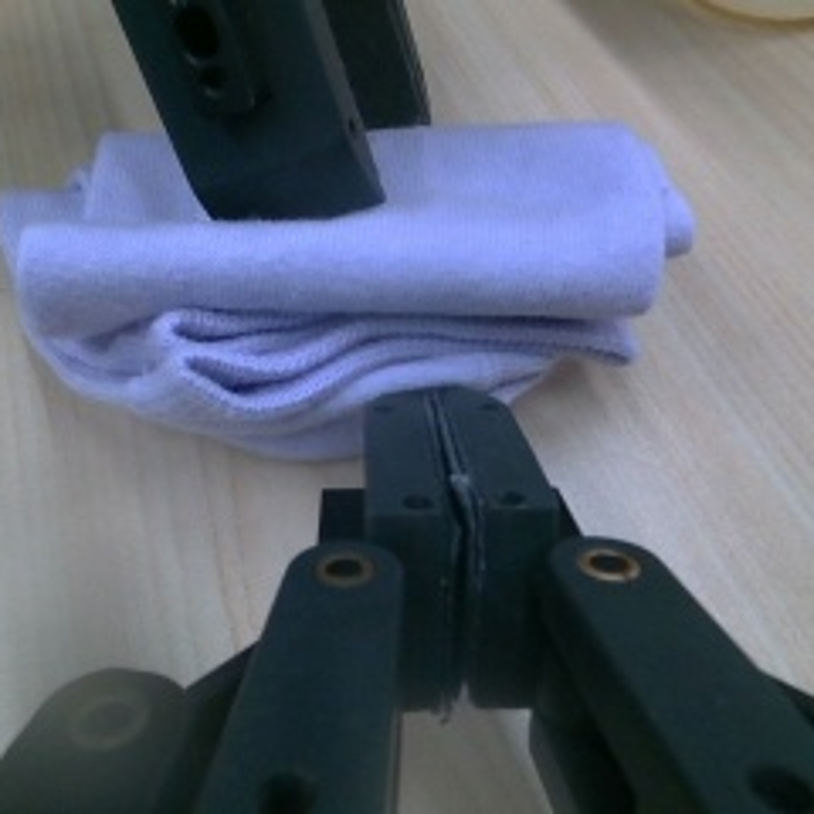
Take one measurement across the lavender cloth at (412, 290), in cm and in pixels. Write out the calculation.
Physical size ≈ 8.3 cm
Edge pixels: (20, 302), (654, 284)
Apparent size = √((654 - 20)² + (302 - 284)²) = 634 px
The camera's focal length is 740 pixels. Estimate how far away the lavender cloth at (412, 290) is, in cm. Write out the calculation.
Depth = focal length · physical size / apparent size = 740 · 8.3 / 634 = 9.7 cm
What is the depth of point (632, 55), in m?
0.16
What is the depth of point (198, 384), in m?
0.10
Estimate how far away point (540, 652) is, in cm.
6.9
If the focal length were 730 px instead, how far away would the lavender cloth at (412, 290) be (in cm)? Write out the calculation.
Depth = focal length · physical size / apparent size = 730 · 8.3 / 634 = 9.6 cm
